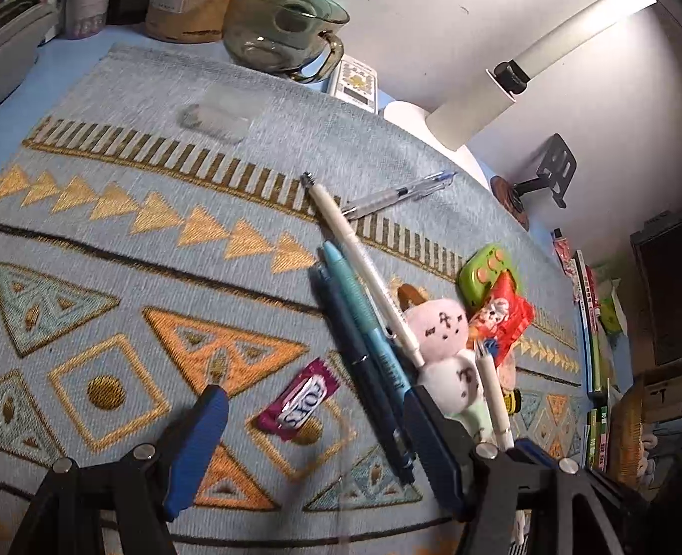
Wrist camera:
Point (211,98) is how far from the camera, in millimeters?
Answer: approx. 185 millimeters
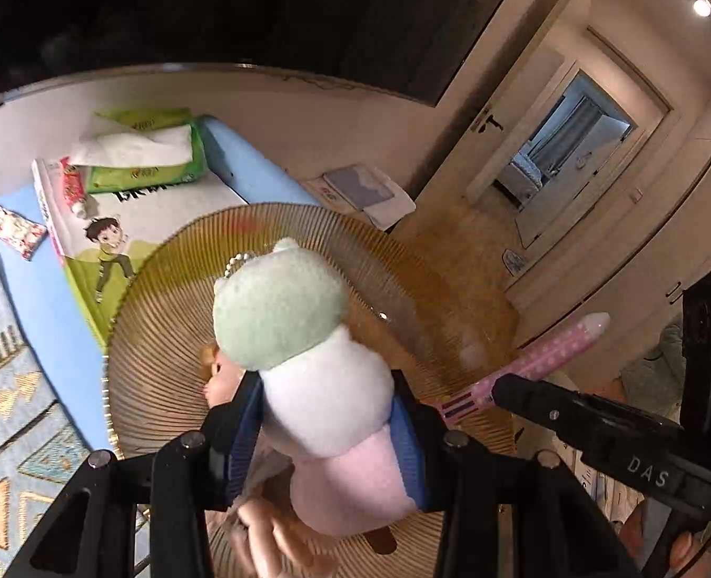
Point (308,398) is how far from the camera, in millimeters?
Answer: approx. 96 millimeters
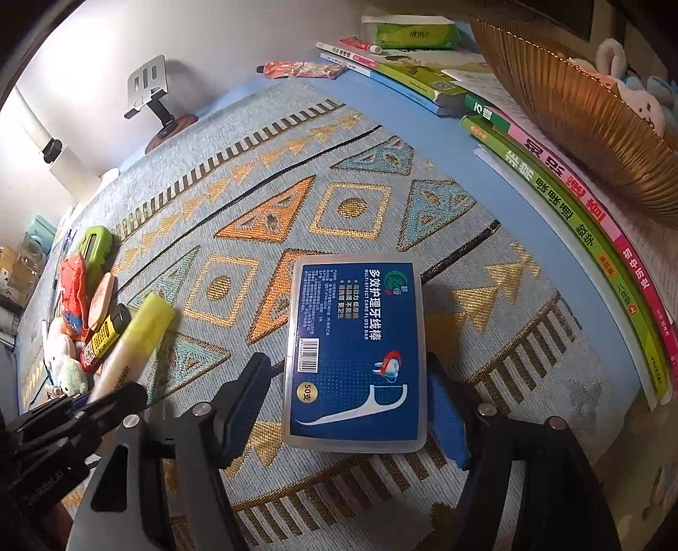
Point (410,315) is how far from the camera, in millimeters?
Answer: approx. 102 millimeters
